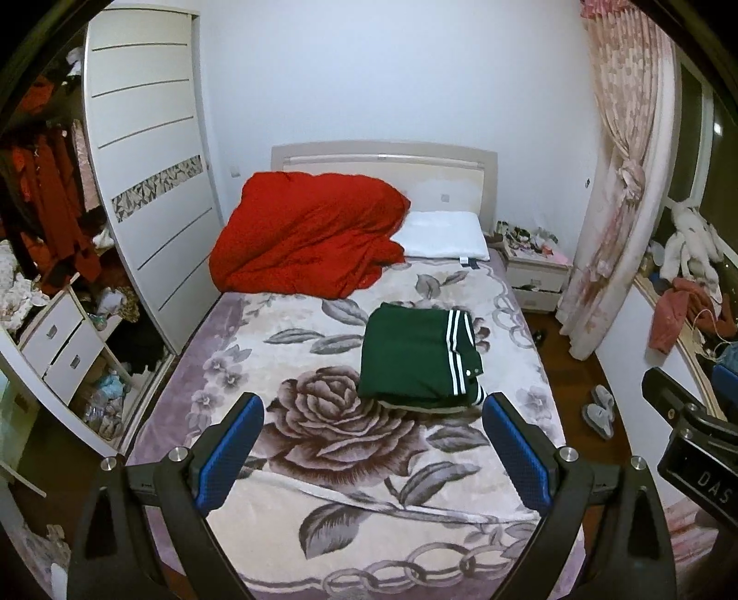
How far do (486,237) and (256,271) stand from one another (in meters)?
1.308

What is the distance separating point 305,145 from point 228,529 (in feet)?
6.145

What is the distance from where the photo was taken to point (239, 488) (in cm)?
58.8

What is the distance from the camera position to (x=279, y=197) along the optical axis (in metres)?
1.200

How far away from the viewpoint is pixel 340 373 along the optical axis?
89.9 centimetres

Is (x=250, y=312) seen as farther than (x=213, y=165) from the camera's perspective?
No

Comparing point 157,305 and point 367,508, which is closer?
point 367,508

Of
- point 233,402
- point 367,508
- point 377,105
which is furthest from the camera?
point 377,105

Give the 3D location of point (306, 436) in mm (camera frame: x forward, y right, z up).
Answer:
(721, -186, -350)

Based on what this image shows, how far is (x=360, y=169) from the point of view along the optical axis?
1537 millimetres

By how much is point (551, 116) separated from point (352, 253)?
1.553 m

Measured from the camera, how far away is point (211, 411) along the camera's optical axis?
776 millimetres

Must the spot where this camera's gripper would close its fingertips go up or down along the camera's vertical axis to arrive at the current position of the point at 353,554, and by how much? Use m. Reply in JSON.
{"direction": "down", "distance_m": 0.525}

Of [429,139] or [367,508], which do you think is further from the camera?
[429,139]

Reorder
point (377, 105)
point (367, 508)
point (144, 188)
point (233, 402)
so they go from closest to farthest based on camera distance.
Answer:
point (367, 508) → point (233, 402) → point (144, 188) → point (377, 105)

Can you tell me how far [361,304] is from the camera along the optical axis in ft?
3.836

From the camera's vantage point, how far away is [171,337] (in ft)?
4.610

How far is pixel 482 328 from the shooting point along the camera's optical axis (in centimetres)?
105.1

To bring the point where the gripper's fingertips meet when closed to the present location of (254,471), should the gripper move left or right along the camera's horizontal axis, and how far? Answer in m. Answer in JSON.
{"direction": "left", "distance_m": 0.319}

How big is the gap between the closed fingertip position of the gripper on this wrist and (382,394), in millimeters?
603

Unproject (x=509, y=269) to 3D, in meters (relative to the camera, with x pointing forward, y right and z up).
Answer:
(1.555, 0.824, 0.248)

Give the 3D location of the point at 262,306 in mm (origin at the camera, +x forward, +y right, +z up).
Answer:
(1153, -472, 19)

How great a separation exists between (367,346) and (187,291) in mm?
1412

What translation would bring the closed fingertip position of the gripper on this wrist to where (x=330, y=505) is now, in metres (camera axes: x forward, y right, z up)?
(0.439, -0.103, -0.438)

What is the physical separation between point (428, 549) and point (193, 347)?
42.42 inches

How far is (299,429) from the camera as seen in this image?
0.740m

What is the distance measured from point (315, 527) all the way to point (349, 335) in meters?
0.667
